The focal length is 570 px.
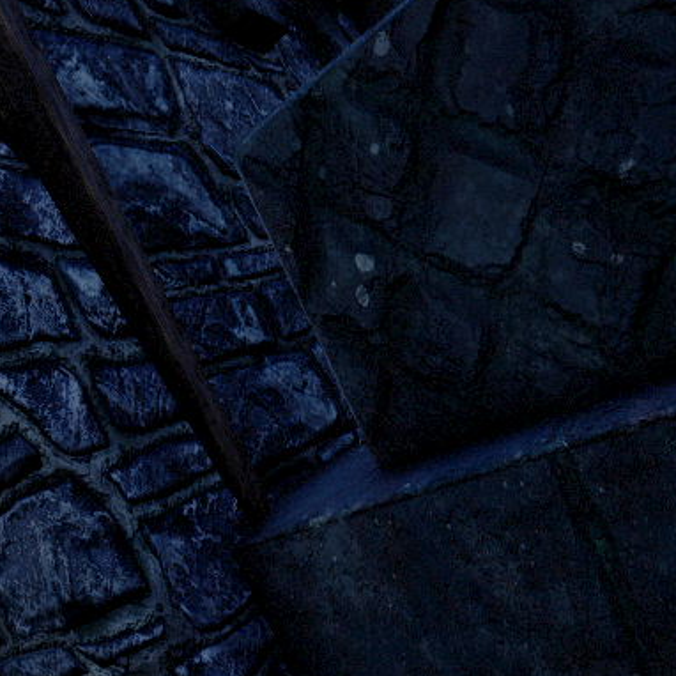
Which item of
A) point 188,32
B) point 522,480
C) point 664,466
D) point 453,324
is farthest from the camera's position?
point 188,32

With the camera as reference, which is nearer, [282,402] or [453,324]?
[453,324]

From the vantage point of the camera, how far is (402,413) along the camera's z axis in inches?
59.4

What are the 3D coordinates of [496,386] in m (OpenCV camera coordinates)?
(0.40, 0.12, 1.37)

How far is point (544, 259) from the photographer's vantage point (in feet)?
4.16

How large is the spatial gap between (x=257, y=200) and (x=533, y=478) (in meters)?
1.03

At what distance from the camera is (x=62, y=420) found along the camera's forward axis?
1.38 m

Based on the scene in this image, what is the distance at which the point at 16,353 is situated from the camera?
1387 millimetres

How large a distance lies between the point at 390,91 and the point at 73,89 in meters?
1.29

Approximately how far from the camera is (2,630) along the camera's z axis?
1.58 meters

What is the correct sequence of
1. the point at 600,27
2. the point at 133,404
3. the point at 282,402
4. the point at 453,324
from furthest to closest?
the point at 282,402
the point at 133,404
the point at 453,324
the point at 600,27

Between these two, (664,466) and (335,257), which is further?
(335,257)

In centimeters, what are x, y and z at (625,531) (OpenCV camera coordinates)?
(55, 37, 100)

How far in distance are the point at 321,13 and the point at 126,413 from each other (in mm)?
3410

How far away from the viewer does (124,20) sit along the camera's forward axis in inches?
100

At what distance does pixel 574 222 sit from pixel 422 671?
1117 millimetres

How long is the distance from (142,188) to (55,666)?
157 cm

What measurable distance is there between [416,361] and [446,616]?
2.08ft

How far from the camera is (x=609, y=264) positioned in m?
1.20

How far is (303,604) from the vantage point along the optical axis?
1.44m

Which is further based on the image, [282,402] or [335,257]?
[282,402]

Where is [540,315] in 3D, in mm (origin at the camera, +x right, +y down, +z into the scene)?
(472, -46, 1290)

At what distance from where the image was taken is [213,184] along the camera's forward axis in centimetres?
255
